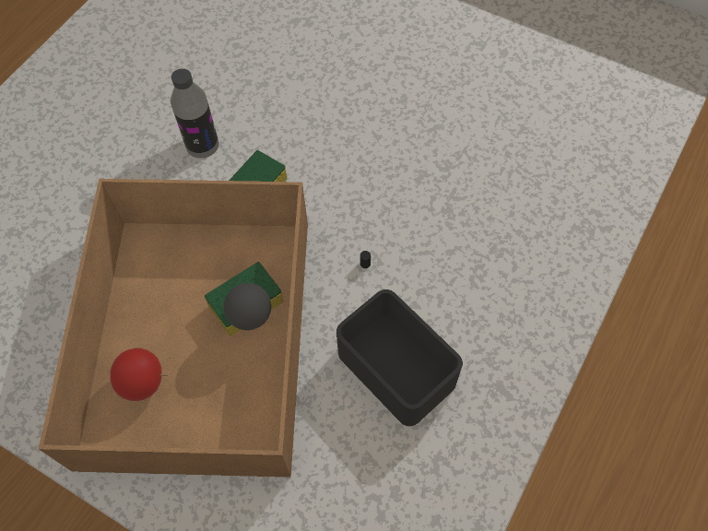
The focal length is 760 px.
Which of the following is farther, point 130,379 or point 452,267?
point 452,267

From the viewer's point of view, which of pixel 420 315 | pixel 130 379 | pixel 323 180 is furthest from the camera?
pixel 323 180

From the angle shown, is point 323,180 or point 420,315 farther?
point 323,180

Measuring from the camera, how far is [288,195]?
1134mm

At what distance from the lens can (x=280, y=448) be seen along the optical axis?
92.6cm

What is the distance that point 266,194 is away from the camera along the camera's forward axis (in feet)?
3.72

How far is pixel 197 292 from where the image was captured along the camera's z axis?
3.799ft

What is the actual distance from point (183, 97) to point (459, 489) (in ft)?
2.30

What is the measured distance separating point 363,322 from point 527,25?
69.0 cm

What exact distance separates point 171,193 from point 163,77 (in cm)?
33.0

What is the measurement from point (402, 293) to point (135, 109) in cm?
58.2

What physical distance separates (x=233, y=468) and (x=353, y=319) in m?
0.26

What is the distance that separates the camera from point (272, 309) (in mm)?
1143

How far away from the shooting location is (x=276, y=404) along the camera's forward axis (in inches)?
42.25

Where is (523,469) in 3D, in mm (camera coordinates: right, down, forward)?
(230, 278, 1028)

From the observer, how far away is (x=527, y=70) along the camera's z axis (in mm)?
1362

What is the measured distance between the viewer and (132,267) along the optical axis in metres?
1.18

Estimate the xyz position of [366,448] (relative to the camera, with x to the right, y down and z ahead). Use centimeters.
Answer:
(1.7, 25.2, 104.5)

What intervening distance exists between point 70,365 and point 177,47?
663 millimetres

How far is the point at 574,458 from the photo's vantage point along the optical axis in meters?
1.81

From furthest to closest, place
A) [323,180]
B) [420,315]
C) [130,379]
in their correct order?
[323,180]
[420,315]
[130,379]

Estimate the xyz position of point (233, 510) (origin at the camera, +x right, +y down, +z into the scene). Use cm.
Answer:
(-16.0, 32.6, 100.8)
